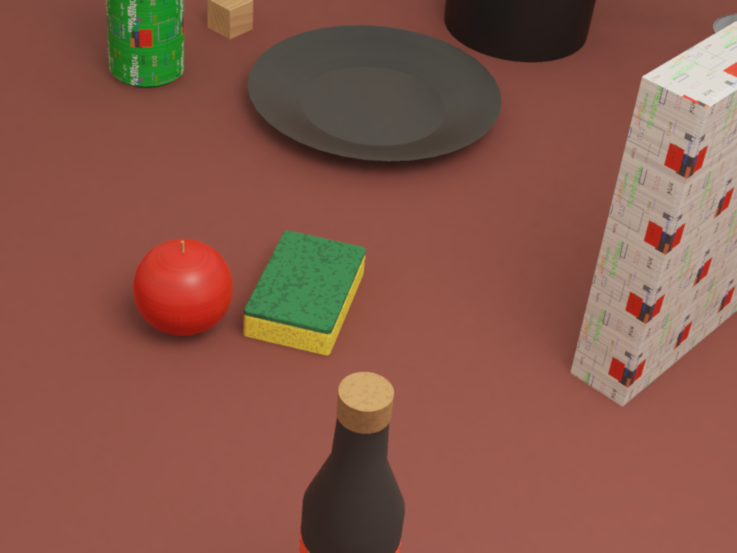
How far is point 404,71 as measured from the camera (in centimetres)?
141.1

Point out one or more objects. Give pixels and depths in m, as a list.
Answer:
- bottle (356, 477): 0.733 m
- plate (374, 93): 1.374 m

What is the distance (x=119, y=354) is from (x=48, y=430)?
9.5 cm

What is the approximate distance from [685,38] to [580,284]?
49.0 cm

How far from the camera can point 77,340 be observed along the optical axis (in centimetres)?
106.0

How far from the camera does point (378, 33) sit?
143.8 cm

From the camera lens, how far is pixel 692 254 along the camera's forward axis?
0.995 m

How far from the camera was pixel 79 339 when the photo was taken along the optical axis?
41.80 inches

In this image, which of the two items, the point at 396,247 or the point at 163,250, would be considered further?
the point at 396,247

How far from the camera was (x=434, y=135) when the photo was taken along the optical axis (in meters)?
1.318

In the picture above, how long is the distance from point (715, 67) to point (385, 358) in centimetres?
34.7

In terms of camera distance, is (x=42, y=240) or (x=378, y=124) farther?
(x=378, y=124)

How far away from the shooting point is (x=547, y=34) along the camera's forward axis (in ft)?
4.710

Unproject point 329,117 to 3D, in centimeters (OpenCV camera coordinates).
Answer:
(-3.9, -16.0, 133.3)

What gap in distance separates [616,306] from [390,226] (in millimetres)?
271

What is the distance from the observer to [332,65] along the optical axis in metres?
1.406

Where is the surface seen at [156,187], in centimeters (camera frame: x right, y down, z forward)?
(-19.6, -8.3, 122.6)

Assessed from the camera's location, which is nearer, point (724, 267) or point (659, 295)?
point (659, 295)
